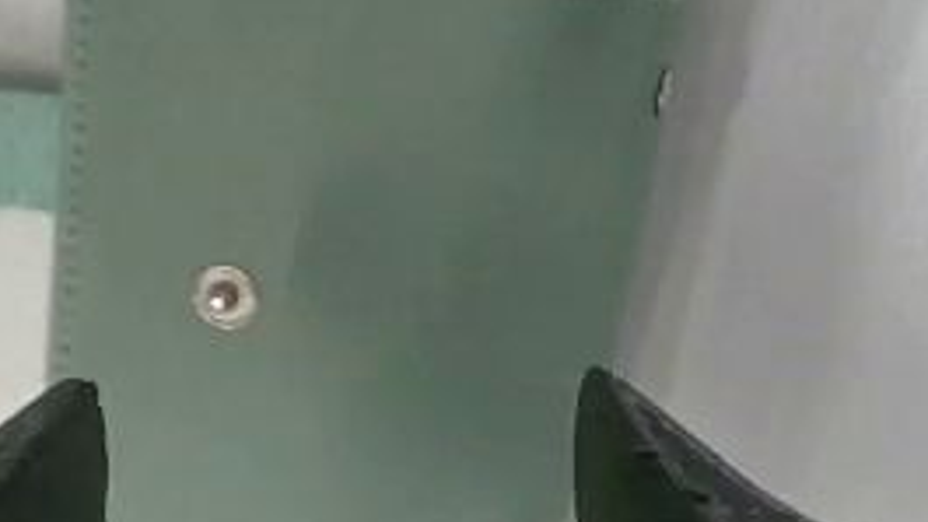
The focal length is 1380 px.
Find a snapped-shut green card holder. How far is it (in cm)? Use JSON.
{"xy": [358, 138], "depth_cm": 18.0}
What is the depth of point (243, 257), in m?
0.19
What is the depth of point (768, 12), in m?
0.17
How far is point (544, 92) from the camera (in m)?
0.17
